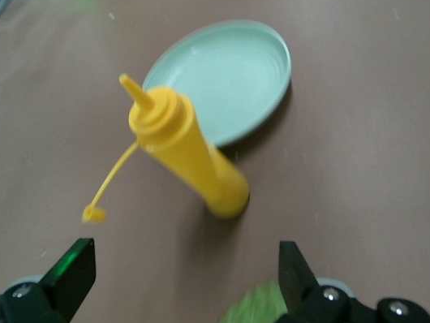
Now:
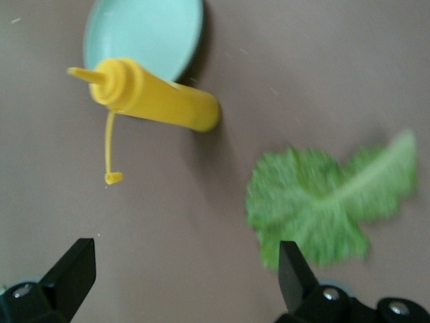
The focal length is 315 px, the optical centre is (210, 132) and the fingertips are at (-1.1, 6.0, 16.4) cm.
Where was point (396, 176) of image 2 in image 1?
out of view
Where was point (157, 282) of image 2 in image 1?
out of view
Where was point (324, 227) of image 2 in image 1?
out of view
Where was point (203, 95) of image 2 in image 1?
[238, 178]
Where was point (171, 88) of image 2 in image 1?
[210, 152]
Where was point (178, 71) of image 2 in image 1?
[228, 139]
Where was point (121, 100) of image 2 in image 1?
[154, 137]
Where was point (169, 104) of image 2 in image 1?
[199, 167]
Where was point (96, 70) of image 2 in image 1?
[148, 92]
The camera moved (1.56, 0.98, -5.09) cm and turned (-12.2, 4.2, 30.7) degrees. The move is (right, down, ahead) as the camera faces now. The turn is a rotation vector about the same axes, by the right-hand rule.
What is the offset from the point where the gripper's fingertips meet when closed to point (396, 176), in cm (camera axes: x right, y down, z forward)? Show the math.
Same point in image 1: out of view, so can't triangulate
Depth ≈ 24.8 cm
Right of the camera ≈ 14.8 cm
Down from the camera ≈ 3.5 cm
Offset = (right, down, depth) - fingertips = (14.8, 3.5, 24.8) - (-1.1, 6.0, 16.4) = (15.9, -2.5, 8.4) cm
Is that point where the fingertips would close? no
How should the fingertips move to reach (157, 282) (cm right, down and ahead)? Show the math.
Same point in image 1: out of view, so can't triangulate
Depth ≈ 38.1 cm
Right of the camera = (x - centre x) · depth / focal length = (157 - 210) · 38.1 / 315 = -6.4 cm
Down from the camera = (y - centre y) · depth / focal length = (282 - 132) · 38.1 / 315 = 18.1 cm
Offset = (right, down, depth) - fingertips = (-6.4, 18.1, 38.1) - (-1.1, 6.0, 16.4) = (-5.3, 12.1, 21.7) cm
Is that point where the fingertips would close? no
